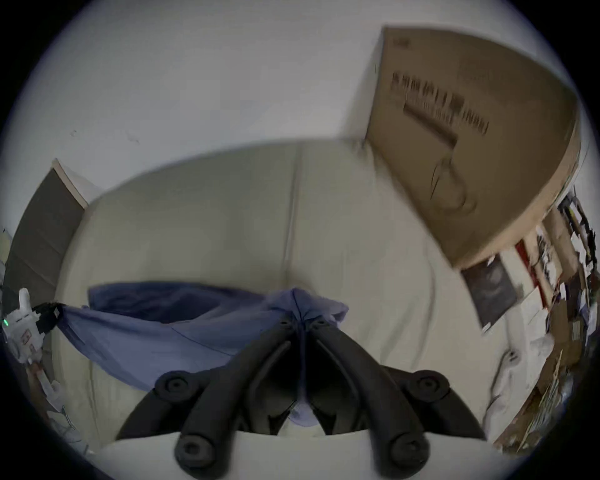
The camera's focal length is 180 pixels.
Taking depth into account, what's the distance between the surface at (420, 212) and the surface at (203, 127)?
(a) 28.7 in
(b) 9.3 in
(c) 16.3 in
(a)
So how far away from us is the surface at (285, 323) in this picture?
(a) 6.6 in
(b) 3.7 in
(b)
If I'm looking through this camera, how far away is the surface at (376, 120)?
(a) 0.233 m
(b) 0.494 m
(b)
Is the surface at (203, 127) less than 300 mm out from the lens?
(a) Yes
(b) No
(b)
